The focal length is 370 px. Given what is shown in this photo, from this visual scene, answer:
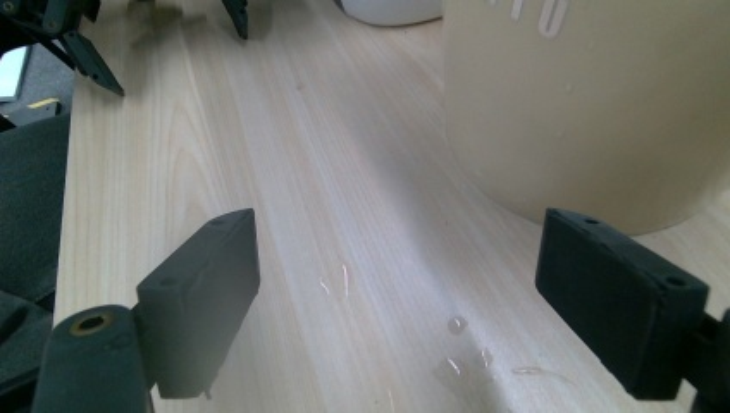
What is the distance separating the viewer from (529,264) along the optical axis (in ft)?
0.528

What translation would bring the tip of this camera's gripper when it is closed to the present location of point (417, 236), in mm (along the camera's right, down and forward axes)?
(16, 5, 62)

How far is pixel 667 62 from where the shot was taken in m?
0.090

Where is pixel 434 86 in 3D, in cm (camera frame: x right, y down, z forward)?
(4.3, -7.3, 22.5)

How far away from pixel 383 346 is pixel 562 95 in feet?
0.364

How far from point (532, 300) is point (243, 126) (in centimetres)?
18.2

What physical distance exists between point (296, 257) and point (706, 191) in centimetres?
16.9

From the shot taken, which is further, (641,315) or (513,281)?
(513,281)

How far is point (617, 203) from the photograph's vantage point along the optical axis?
0.143 m

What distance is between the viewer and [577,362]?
139mm

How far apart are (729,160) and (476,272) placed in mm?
92

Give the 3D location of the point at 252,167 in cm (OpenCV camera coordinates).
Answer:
(-6.2, -2.2, 20.8)

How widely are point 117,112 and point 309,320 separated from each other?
0.201 metres

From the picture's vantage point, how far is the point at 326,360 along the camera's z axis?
0.150 m

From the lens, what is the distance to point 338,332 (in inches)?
6.12

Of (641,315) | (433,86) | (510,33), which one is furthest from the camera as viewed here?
(433,86)

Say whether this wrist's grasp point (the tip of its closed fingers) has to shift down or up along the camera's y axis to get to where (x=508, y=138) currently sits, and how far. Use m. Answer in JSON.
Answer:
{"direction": "up", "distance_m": 0.035}

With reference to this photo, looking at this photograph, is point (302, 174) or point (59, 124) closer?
point (302, 174)

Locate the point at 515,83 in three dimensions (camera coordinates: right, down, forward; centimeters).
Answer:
(5.1, -4.1, 12.4)

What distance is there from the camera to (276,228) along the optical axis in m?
0.186

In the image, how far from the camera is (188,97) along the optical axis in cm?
24.7

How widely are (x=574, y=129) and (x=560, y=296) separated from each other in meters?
0.061

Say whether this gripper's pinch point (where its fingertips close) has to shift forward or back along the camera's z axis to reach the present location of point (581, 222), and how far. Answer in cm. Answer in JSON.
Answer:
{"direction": "back", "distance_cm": 2.9}

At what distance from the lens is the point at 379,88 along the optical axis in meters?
0.230

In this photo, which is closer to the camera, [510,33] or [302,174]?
[510,33]

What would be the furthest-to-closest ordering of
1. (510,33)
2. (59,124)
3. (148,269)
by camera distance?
(59,124) > (148,269) > (510,33)

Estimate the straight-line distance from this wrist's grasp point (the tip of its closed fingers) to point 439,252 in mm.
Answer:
63
